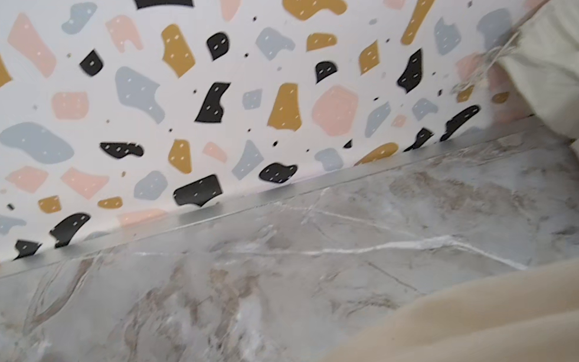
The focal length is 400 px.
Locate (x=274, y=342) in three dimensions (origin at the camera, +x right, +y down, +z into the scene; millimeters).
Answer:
(-13, 127, 317)

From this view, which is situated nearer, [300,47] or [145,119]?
[145,119]

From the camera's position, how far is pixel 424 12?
1.544ft

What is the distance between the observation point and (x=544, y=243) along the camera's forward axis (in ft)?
1.389

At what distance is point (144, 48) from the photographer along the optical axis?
34.7cm

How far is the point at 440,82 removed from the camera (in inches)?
21.10

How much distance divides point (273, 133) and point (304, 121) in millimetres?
37

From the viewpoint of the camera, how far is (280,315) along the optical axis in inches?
13.35

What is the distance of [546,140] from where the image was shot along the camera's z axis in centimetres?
55.6

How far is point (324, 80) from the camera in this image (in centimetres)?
45.5

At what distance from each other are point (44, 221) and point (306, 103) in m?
0.300

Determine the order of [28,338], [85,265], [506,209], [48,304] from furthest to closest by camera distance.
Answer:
1. [506,209]
2. [85,265]
3. [48,304]
4. [28,338]

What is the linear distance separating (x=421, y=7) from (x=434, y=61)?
0.067m

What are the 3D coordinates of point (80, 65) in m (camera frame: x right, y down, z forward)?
(-0.175, -0.088, 0.325)

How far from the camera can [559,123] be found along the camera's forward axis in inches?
20.48

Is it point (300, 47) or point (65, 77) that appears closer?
point (65, 77)

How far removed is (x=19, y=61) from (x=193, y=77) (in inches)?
5.70

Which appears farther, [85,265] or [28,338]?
[85,265]

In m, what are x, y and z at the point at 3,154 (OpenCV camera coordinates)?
(-0.253, -0.023, 0.321)

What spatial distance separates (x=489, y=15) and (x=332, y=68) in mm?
188

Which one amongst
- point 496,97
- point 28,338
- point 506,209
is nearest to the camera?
point 28,338

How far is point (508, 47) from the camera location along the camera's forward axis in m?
0.505

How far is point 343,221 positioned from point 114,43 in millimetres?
268
